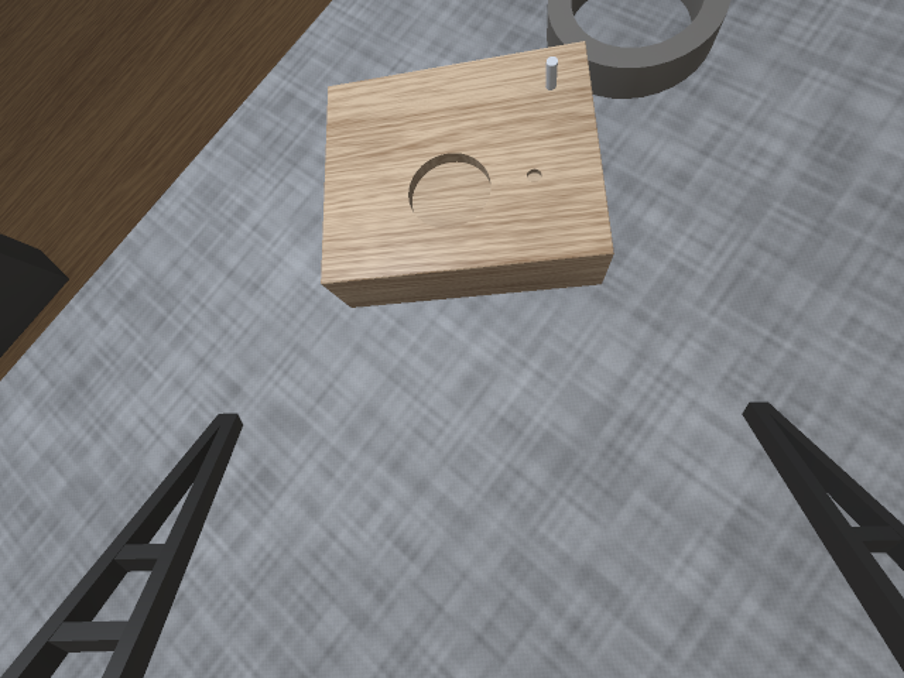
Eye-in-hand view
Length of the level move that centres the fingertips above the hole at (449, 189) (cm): 13.1
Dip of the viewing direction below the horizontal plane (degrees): 73
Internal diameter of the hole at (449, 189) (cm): 4.5
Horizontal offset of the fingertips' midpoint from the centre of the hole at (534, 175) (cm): 13.1
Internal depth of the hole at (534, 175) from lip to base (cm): 0.3
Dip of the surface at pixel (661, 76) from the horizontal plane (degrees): 90
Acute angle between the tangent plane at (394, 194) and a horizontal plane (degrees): 0
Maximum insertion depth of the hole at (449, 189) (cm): 0.8
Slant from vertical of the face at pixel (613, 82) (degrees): 0
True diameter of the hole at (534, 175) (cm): 0.8
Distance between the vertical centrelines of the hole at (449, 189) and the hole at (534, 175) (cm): 4.5
